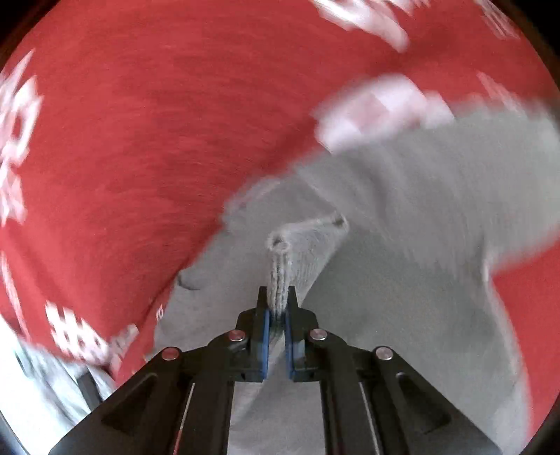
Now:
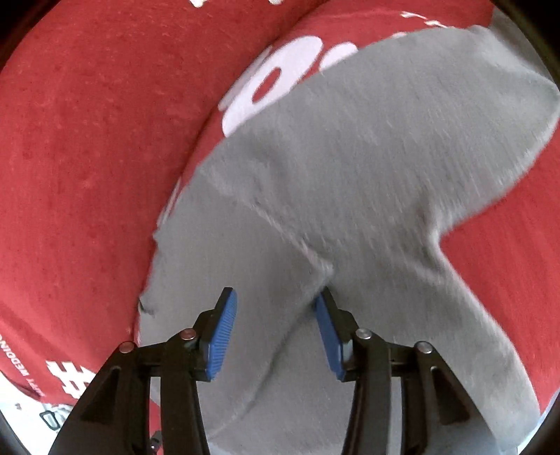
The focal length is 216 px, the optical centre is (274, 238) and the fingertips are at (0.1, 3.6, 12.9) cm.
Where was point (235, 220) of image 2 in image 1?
[328, 224]
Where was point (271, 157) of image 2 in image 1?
[375, 183]
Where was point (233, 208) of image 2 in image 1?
[330, 213]
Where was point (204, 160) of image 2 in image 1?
[307, 165]
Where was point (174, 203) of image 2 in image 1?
[258, 193]
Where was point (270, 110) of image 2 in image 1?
[381, 146]
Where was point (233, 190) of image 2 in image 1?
[333, 198]
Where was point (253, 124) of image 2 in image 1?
[363, 151]
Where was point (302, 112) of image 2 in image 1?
[406, 157]
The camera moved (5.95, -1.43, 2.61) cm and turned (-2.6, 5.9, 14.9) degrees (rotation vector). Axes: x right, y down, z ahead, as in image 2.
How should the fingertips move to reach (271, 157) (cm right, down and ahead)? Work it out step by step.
Same point in image 1: (375, 183)
Lens distortion: too large to triangulate
Depth by eye ≈ 15.6 cm
Right of the camera ≈ -0.2 cm
Down from the camera ≈ -6.1 cm
Offset = (right, down, depth) - fingertips = (-0.2, -6.1, 15.6) - (0.1, 3.6, 12.9) = (-0.3, -9.7, 2.7) cm
If I closed now, would that point be between the fingertips? no
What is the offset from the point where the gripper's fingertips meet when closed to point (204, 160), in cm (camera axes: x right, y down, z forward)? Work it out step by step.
Same point in image 1: (307, 165)
Lens distortion: too large to triangulate
Depth by eye ≈ 21.2 cm
Right of the camera ≈ -7.6 cm
Down from the camera ≈ -8.4 cm
Offset = (right, down, depth) - fingertips = (-7.6, -8.4, 21.2) - (0.1, 3.6, 12.9) = (-7.7, -12.0, 8.3) cm
If I closed now, would that point be between the fingertips? no
